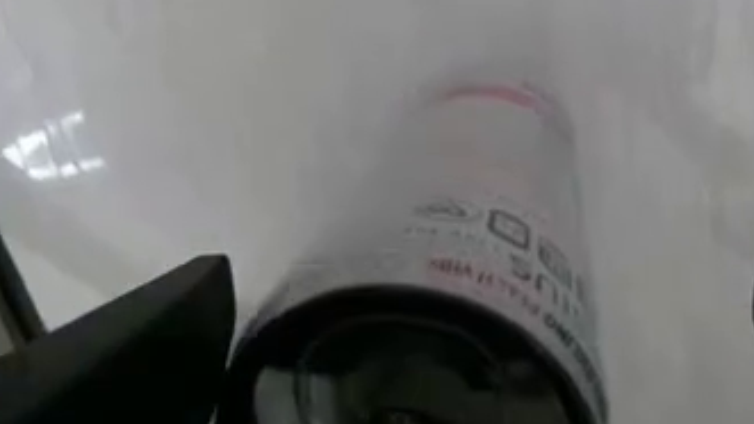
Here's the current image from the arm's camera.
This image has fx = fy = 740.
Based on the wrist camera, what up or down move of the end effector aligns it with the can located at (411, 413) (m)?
0.010 meters down
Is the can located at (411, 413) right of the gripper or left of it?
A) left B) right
A)
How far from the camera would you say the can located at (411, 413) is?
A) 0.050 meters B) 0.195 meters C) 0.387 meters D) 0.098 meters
D)
